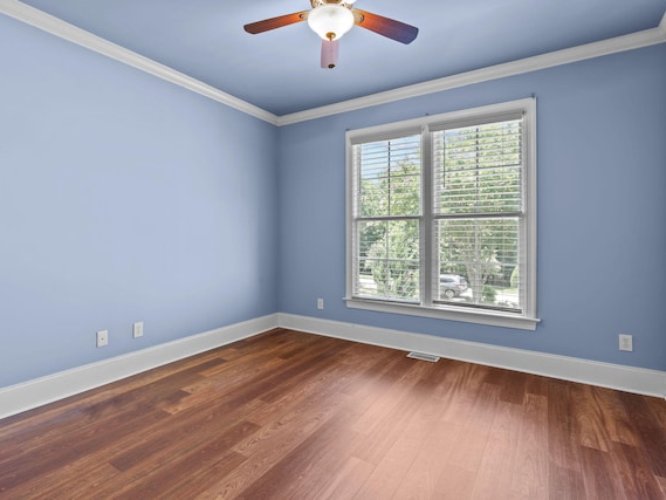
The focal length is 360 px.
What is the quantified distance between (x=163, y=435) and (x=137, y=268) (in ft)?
4.78

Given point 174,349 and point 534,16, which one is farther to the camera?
point 174,349

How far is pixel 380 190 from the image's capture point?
3886 millimetres

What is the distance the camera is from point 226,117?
383 centimetres

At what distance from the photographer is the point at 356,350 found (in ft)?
12.0

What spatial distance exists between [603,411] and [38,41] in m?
4.52

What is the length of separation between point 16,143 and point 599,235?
4220mm

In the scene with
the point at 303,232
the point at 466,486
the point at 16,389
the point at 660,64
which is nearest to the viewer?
the point at 466,486

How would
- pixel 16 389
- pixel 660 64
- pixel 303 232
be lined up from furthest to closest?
pixel 303 232, pixel 660 64, pixel 16 389

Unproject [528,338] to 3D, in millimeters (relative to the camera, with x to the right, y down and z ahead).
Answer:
(1665, 760, 3121)

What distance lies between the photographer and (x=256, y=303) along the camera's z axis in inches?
168

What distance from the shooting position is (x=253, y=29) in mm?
2128

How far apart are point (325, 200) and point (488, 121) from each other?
185cm

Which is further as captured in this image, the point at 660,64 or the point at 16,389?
the point at 660,64

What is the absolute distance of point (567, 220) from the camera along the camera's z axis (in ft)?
9.77

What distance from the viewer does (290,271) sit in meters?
4.47

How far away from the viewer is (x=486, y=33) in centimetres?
267

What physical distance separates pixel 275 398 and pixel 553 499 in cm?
167

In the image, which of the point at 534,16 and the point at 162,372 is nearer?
the point at 534,16

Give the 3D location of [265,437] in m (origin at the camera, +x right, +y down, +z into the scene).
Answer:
(-0.39, 1.08, 2.06)

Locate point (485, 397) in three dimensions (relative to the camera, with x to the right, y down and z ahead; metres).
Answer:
(1.09, 1.06, 2.62)

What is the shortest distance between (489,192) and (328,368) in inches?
83.9

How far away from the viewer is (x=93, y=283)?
2.68 meters
